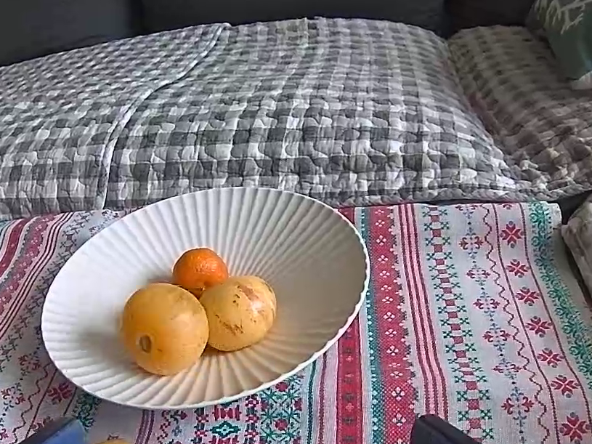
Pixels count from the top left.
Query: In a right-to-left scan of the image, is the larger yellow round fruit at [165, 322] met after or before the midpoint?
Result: After.
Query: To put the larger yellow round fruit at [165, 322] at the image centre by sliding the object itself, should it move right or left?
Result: Right.
